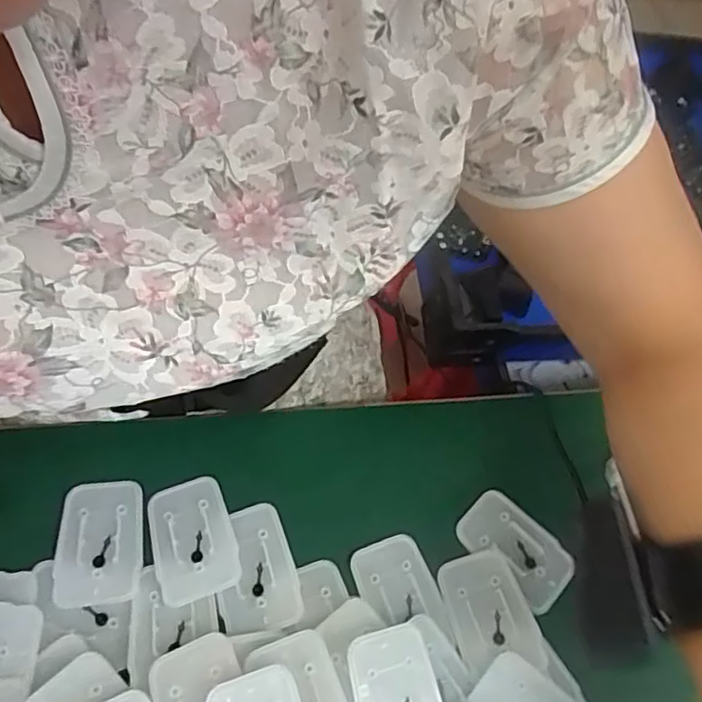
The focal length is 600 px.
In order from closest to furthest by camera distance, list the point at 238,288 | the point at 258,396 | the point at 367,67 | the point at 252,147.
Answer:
the point at 367,67 < the point at 252,147 < the point at 238,288 < the point at 258,396

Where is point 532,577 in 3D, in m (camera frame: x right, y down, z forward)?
(0.110, 0.137, 0.364)

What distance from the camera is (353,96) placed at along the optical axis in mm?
198

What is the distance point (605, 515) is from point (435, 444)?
0.533 ft

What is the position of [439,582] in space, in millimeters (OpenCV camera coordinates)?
(53, 137, 358)

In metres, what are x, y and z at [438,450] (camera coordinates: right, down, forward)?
(0.065, 0.073, 0.444)

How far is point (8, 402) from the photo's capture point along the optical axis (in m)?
0.252

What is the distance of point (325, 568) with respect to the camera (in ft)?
1.154

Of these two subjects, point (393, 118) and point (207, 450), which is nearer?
point (393, 118)

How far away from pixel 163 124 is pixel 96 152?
2.3cm

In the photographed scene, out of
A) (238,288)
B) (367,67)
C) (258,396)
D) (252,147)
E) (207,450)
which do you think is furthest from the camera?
(207,450)

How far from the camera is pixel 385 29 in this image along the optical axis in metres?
0.184

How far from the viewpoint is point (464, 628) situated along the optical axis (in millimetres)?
343

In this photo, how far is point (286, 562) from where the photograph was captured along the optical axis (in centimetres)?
34.3

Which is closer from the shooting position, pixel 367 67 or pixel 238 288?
pixel 367 67

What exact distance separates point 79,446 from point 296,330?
0.775ft

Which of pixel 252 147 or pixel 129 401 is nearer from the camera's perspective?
pixel 252 147

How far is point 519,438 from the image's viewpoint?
0.412 m

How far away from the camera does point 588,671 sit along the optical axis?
0.373 metres

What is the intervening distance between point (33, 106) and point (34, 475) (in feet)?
0.957

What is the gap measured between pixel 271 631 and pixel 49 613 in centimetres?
11.8

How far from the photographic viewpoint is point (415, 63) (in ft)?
0.625

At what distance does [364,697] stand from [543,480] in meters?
0.179
